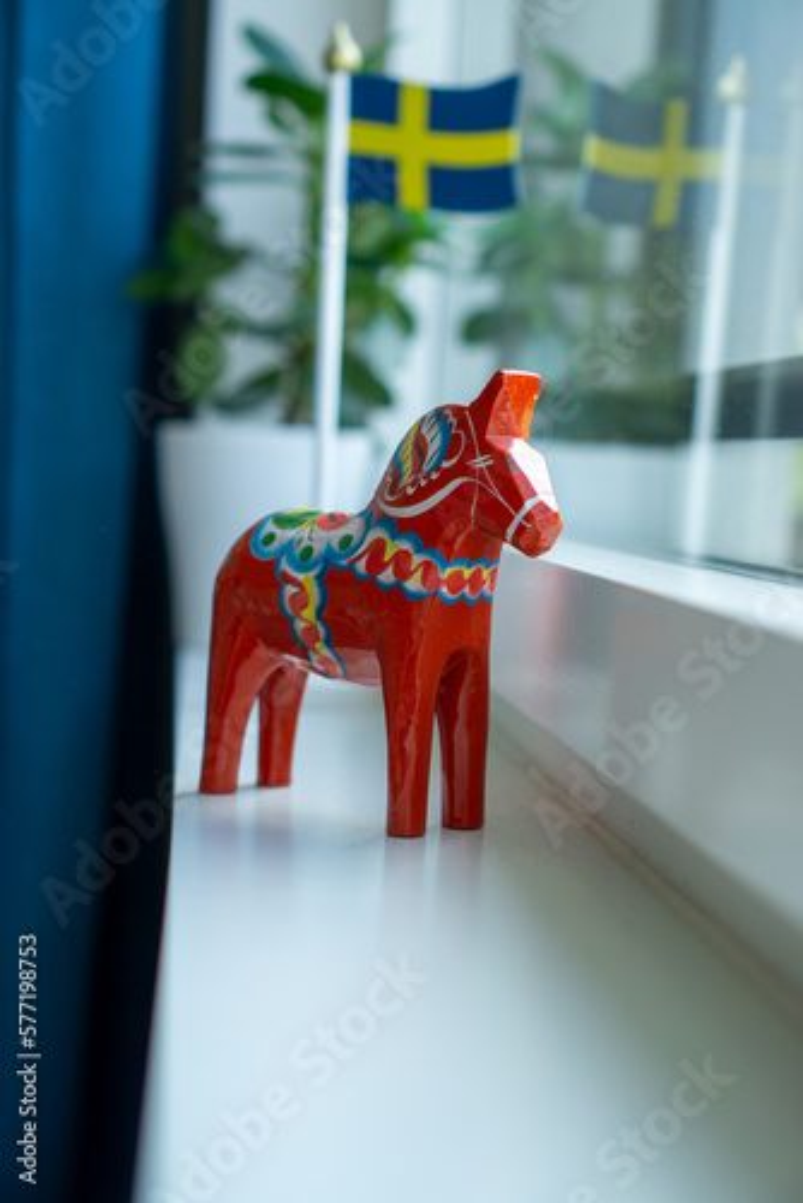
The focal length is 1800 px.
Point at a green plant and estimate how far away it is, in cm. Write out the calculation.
Pixel: (222, 258)
Edge pixels: (280, 412), (294, 56)
Apparent size = √((294 − 280)² + (412 − 56)²) = 356 px
Real size ≈ 22.5 cm
Distance = focal length × real size ÷ apparent size = 1800 × 22.5 ÷ 356 = 113.8 cm
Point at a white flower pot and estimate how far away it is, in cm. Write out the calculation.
Pixel: (239, 496)
Edge pixels: (169, 552), (366, 431)
Apparent size = √((366 − 169)² + (552 − 431)²) = 231 px
Real size ≈ 12.9 cm
Distance = focal length × real size ÷ apparent size = 1800 × 12.9 ÷ 231 = 100.5 cm
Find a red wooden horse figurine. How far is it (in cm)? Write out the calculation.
Pixel: (385, 602)
Edge pixels: (232, 790), (539, 381)
Apparent size = √((539 − 232)² + (790 − 381)²) = 511 px
Real size ≈ 17.4 cm
Distance = focal length × real size ÷ apparent size = 1800 × 17.4 ÷ 511 = 61.3 cm
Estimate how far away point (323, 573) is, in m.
0.622
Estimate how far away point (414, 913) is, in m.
0.561
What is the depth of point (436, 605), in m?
0.605
